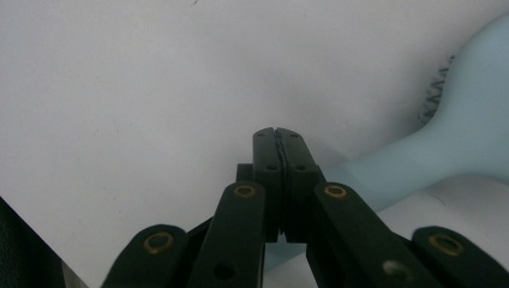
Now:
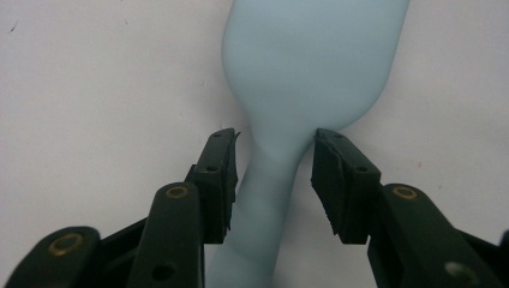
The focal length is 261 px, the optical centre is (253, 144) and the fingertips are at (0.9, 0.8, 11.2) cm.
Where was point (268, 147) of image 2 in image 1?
[453, 186]
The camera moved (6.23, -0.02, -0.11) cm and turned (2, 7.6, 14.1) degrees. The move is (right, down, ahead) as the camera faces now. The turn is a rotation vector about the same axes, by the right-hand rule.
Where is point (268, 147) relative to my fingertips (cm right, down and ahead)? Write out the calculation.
Match in image 1: (453, 186)
Lens distortion: small
Corrected for the turn = (453, 186) rotated by (-2, -7.6, -14.1) degrees = (408, 149)
Shift in x = 408 - 268 = 140 px
Pixels from centre = 408 - 253 = 155 px
Depth = (focal length × move right - pixels from centre × move ahead) / shift = (261 × 6.23 - 155 × (-0.11)) / 140 = (1626.03 - (-17.05)) / 140 = 1643.08 / 140 = 11.7 cm
Right of the camera = (x - centre x) × depth / focal length = (268 - 253) × 11.7 / 261 = 0.7 cm
Down from the camera = (y - centre y) × depth / focal length = (147 - 144) × 11.7 / 261 = 0.1 cm
Offset = (right, down, depth) - fingertips = (0.7, 0.1, 11.7) - (0.9, 0.8, 11.2) = (-0.2, -0.7, 0.5) cm
Is that point where the fingertips would close? maybe
